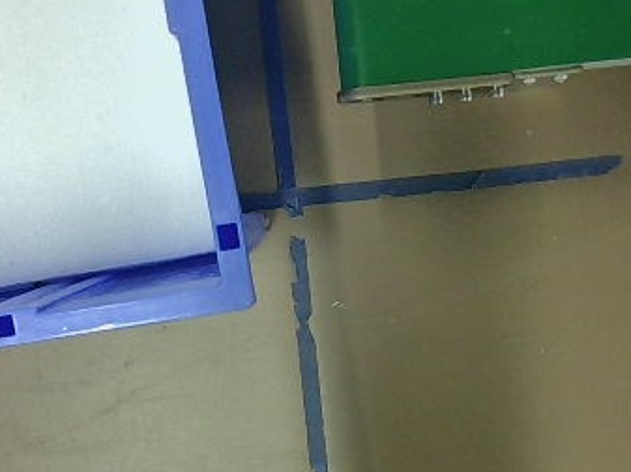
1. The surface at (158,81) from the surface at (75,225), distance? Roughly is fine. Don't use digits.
Eighty-five millimetres
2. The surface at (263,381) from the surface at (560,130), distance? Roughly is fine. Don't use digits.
Two hundred eighteen millimetres
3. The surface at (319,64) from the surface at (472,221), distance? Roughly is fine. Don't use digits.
One hundred twenty-one millimetres
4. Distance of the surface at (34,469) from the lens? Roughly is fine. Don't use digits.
Four hundred ninety-seven millimetres
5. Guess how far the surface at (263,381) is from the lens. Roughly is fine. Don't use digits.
Four hundred ninety-one millimetres
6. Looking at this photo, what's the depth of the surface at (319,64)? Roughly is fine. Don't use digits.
Four hundred eighty-two millimetres
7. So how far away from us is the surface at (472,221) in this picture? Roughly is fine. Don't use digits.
Four hundred eighty-five millimetres
